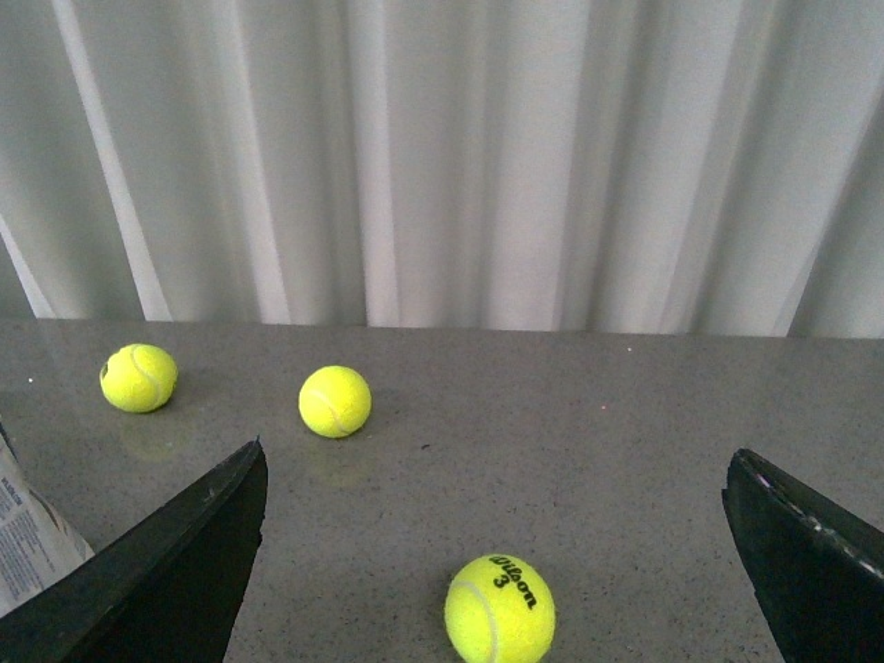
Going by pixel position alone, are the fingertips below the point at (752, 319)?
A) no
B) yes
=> B
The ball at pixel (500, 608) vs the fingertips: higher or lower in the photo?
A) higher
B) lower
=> B
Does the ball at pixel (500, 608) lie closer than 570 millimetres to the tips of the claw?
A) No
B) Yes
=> B
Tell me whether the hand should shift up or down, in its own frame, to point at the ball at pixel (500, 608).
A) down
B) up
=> A
